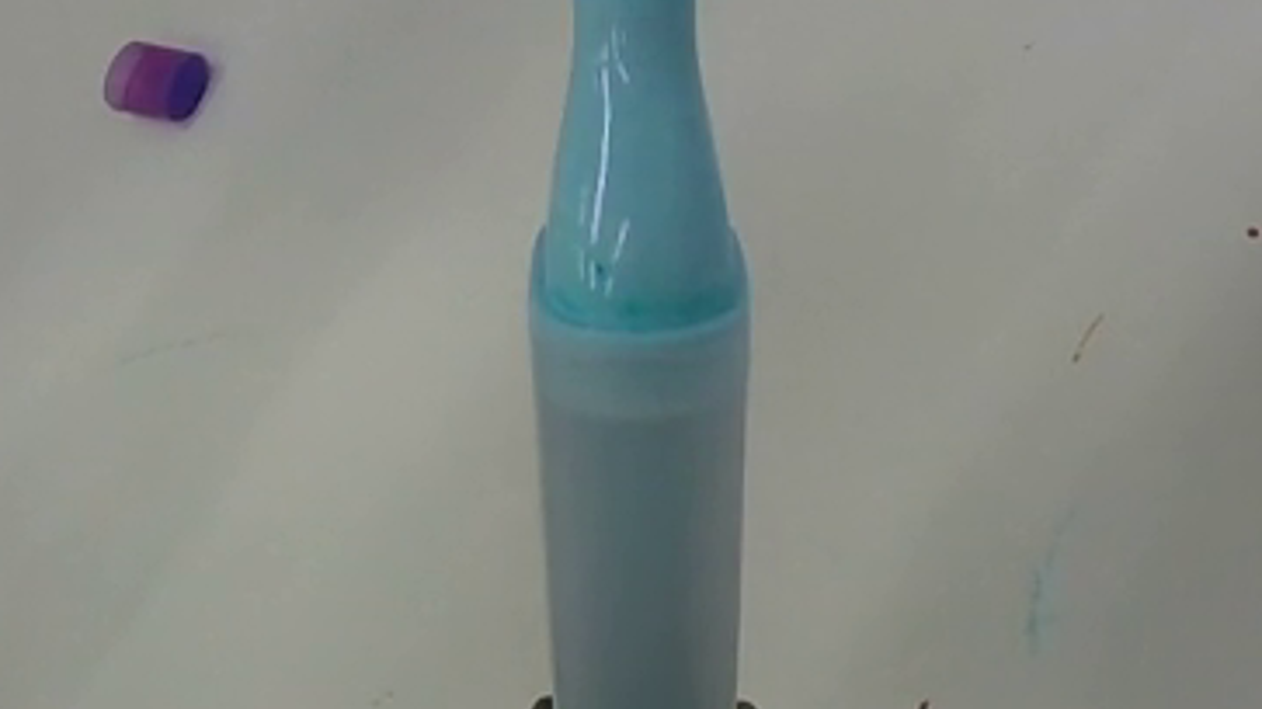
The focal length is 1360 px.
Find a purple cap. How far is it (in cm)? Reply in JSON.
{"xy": [161, 78], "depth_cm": 46.5}
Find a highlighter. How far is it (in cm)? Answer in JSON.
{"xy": [637, 512], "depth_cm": 8.9}
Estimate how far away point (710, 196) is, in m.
0.083
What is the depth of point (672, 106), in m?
0.081
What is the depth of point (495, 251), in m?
0.402
